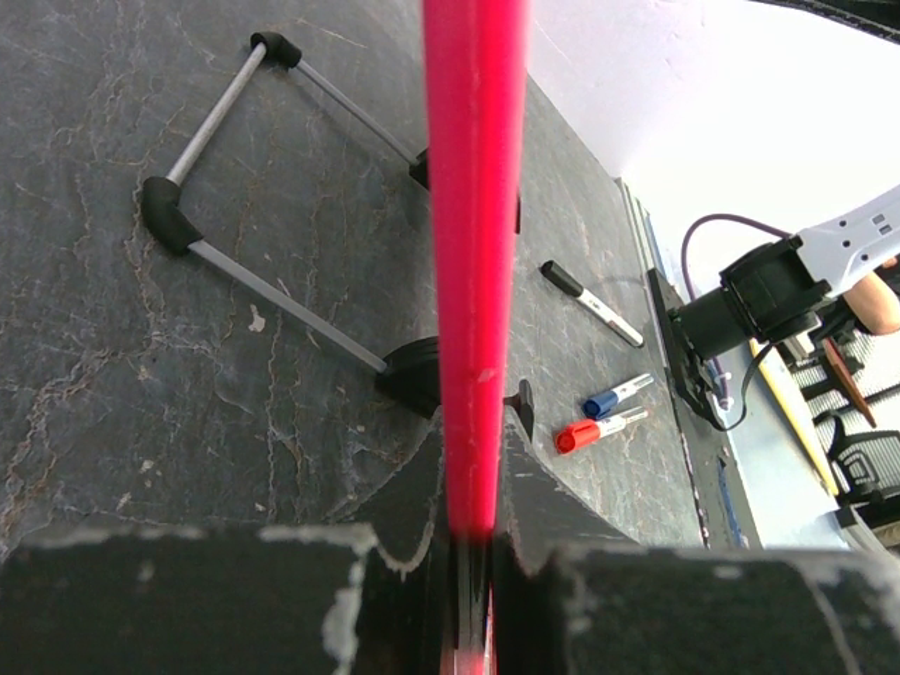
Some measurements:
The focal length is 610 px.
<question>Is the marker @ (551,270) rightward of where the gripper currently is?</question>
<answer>yes</answer>
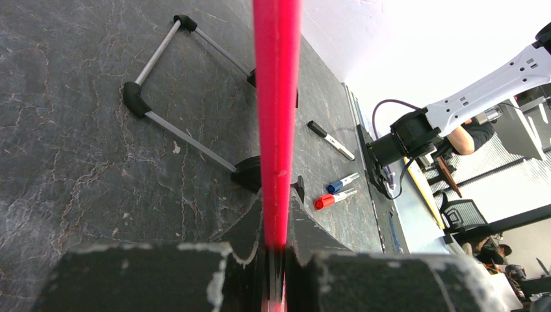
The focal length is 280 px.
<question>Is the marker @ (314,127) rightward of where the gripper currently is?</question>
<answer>yes</answer>
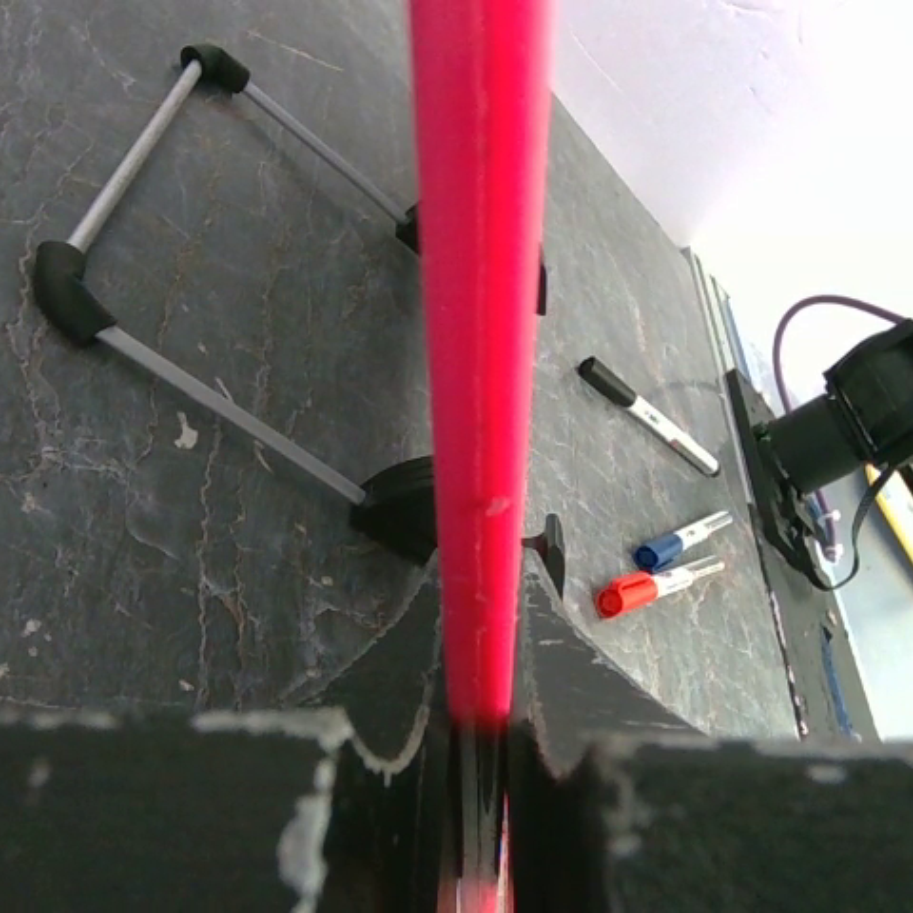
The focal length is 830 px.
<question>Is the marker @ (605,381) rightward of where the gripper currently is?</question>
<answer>yes</answer>
